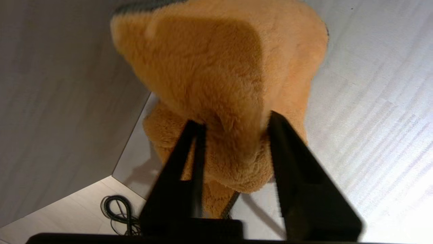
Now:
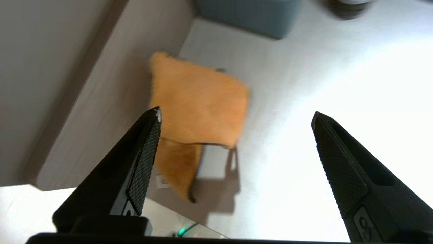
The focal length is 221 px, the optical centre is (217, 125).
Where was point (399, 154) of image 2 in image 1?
out of view
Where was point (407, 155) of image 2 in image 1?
out of view
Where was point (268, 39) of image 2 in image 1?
out of view
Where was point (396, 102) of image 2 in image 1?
out of view
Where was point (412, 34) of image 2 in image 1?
out of view
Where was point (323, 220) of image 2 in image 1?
out of view
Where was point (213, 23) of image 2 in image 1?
out of view
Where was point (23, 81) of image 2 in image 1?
out of view
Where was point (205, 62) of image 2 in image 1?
out of view
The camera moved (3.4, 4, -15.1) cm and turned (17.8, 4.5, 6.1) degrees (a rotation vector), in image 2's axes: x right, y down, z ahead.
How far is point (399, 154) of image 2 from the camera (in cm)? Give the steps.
In image 1: out of view, so can't triangulate
Depth: about 30.9 cm
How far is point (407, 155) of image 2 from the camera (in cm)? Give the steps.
In image 1: out of view, so can't triangulate
Depth: about 30.7 cm
